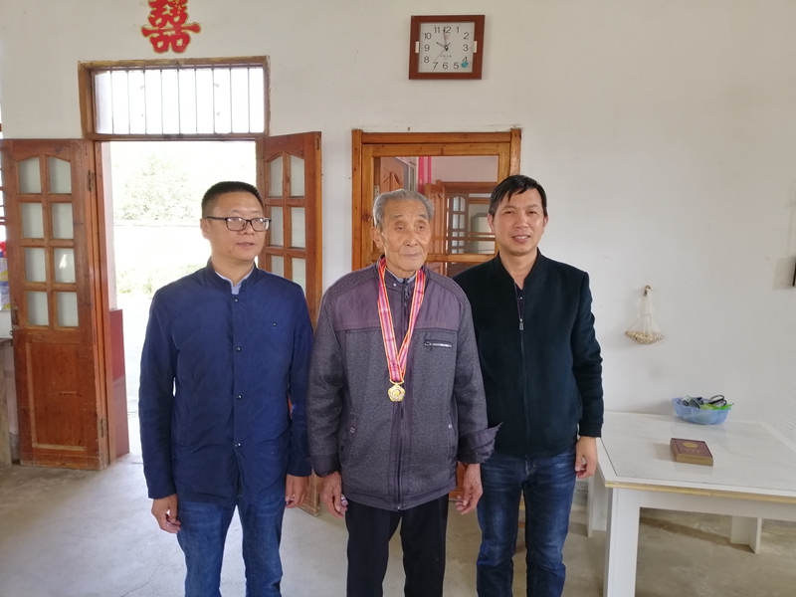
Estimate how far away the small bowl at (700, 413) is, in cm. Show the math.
Opposite edges: (672, 401), (729, 412)
Real size: about 29.1 cm
Size in pixels = sqrt((729 - 672)^2 + (412 - 401)^2) = 58 px
Focal length: about 600 px
Distance = focal length * real size / size in pixels = 600 * 29.1 / 58 = 301.0 cm
